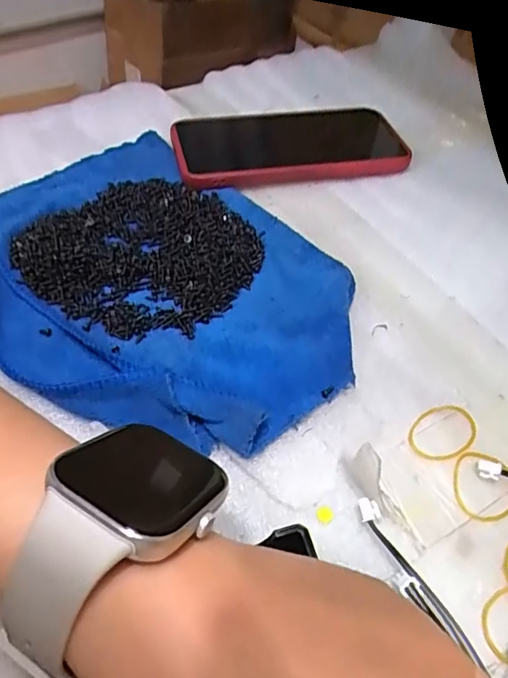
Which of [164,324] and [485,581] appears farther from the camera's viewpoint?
[164,324]

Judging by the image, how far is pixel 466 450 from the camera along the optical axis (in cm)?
24.0

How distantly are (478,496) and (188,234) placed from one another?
0.20m

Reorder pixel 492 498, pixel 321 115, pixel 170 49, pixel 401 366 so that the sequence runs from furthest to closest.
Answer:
pixel 170 49 > pixel 321 115 > pixel 401 366 > pixel 492 498

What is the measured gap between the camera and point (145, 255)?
304 mm

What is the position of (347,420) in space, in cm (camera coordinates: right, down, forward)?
(4.3, 3.7, 24.5)

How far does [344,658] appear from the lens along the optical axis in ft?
0.39

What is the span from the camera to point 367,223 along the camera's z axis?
1.111 feet

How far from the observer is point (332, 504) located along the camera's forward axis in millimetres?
226

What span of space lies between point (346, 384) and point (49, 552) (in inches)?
6.31

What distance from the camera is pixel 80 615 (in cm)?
12.4

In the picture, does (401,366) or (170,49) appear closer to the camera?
(401,366)

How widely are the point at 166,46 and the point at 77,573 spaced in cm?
132.5

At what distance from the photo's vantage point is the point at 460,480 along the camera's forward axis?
0.763 ft

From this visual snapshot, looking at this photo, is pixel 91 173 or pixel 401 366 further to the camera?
pixel 91 173

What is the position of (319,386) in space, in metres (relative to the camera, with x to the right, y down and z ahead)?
(0.031, 0.022, 0.252)

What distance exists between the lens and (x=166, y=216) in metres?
0.32

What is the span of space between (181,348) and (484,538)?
158 mm

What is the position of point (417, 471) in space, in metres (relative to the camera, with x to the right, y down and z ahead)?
(0.072, 0.058, 0.236)

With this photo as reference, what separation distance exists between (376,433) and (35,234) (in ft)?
0.69

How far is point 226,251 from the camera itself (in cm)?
29.8

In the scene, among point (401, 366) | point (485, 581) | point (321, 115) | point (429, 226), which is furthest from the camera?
point (321, 115)

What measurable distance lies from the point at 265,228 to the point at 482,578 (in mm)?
213
